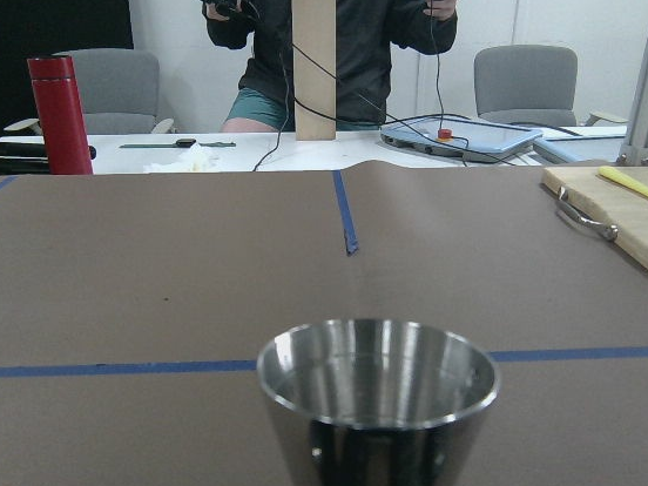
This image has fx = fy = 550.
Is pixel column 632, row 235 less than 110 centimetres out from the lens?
yes
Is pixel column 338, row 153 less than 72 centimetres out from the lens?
no
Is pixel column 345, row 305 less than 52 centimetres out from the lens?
yes
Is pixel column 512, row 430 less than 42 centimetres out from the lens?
yes
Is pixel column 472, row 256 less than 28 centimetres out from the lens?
no
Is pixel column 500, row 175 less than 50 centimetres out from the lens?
no
